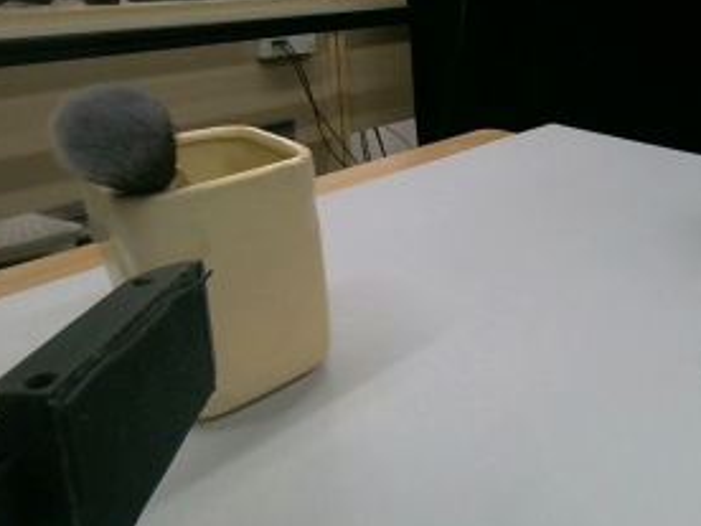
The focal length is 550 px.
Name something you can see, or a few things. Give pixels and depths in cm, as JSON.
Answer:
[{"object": "cup", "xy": [234, 275], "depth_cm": 22.5}]

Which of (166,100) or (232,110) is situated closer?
(166,100)

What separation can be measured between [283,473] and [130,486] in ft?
0.523

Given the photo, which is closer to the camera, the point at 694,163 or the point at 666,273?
the point at 666,273

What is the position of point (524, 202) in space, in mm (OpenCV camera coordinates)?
(147, -51, 451)

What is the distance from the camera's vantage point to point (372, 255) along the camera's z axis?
38.5 centimetres

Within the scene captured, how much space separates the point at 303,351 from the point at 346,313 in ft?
0.206

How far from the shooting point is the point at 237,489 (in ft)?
0.717

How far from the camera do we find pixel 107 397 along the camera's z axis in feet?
0.227

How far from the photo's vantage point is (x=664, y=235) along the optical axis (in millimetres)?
381

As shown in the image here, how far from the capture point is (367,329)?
30.6cm

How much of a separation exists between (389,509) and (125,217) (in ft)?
0.464

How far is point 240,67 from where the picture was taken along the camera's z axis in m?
1.489

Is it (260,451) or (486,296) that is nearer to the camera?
(260,451)

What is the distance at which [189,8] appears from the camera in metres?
1.364

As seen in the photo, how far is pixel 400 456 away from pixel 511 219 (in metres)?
0.251

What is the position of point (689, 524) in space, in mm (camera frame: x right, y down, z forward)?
(119, 92, 184)

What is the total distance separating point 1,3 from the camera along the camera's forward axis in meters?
1.303
